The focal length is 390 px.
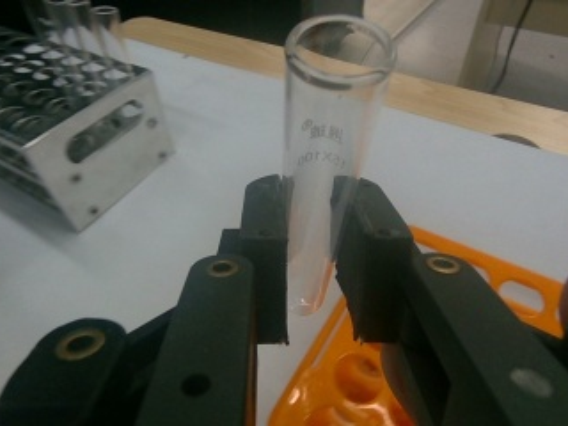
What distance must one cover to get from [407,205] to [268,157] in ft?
0.37

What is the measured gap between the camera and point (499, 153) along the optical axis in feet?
0.98

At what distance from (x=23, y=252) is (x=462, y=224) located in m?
0.29

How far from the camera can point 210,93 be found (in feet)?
1.26

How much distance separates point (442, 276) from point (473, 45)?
5.205 feet

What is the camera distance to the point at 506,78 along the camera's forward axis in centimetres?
166.8

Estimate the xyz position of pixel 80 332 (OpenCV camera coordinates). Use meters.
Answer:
(-0.032, 0.019, 0.060)

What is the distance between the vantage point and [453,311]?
61 millimetres

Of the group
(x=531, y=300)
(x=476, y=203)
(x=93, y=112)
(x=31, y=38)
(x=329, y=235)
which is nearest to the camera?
(x=329, y=235)

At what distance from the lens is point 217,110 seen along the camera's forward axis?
361mm

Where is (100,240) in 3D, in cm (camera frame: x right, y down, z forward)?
(-12.5, 1.9, 26.1)

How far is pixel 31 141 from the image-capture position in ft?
0.71

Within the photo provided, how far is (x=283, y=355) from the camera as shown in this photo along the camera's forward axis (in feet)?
0.66

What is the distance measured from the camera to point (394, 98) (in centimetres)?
39.7

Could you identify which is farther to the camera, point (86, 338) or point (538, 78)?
point (538, 78)

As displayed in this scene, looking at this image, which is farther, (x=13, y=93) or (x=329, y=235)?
(x=13, y=93)

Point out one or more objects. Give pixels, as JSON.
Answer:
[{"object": "orange rack", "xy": [483, 267]}, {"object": "test tube", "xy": [323, 167]}]

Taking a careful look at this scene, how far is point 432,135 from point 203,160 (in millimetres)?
190
